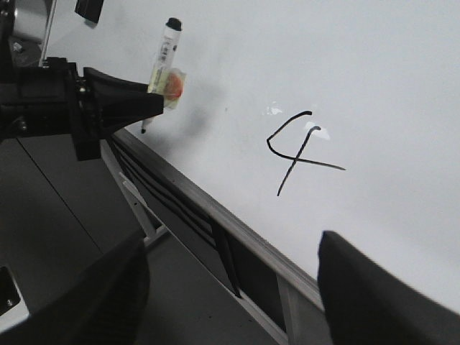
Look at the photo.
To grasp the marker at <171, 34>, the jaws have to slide left.
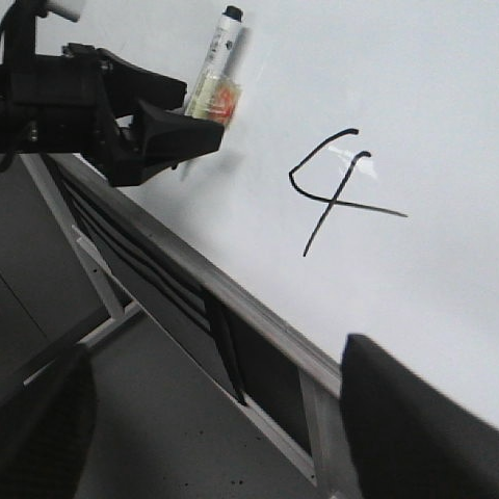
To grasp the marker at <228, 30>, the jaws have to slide right.
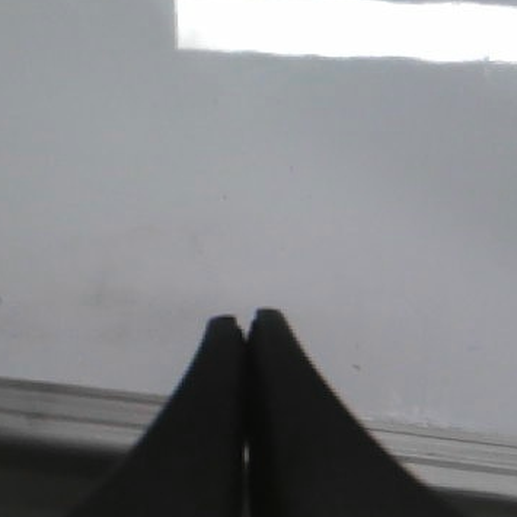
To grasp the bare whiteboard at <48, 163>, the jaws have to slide left.
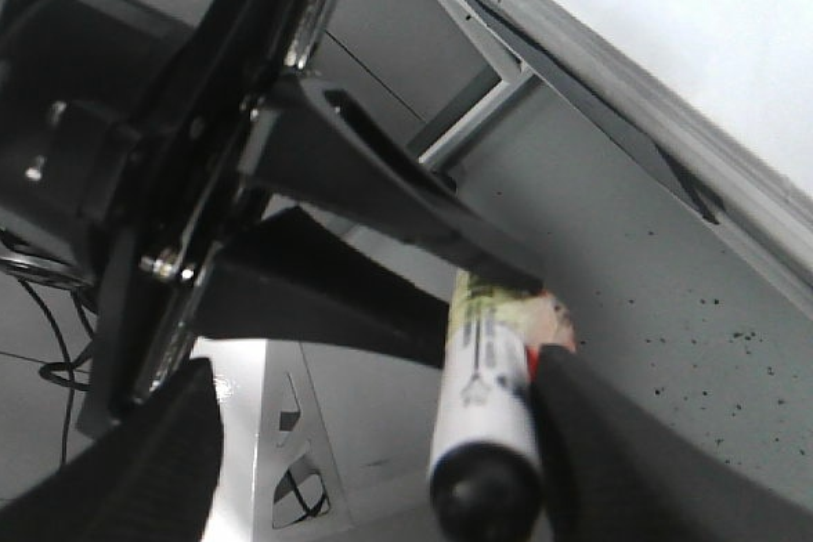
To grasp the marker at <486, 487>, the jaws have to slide right.
